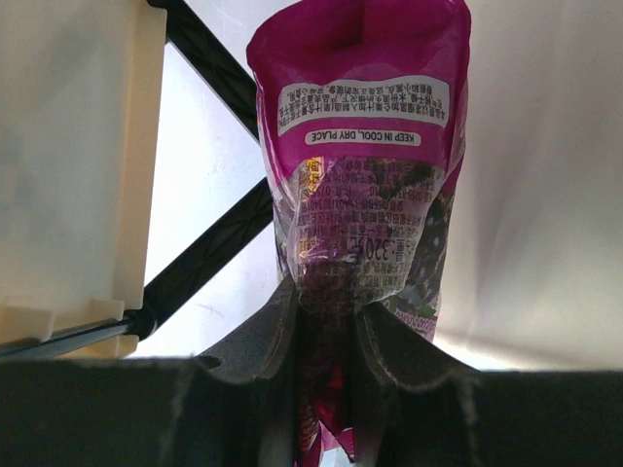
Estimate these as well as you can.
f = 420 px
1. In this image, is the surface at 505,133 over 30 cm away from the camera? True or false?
False
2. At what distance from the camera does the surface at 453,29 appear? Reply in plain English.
In camera coordinates, the surface at 453,29 has a depth of 10.7 cm.
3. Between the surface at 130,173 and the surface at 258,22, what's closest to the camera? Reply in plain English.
In the comparison between the surface at 130,173 and the surface at 258,22, the closer to the camera is the surface at 130,173.
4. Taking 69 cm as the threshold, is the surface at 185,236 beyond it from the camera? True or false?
False
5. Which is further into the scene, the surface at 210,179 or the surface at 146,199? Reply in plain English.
Looking at the surface at 210,179 and the surface at 146,199, the one further back is the surface at 210,179.
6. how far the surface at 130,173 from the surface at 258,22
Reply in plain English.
The distance of the surface at 130,173 from the surface at 258,22 is about 25.3 cm.
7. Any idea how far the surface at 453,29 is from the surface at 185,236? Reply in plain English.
The distance separating the surface at 453,29 and the surface at 185,236 is roughly 46.5 cm.
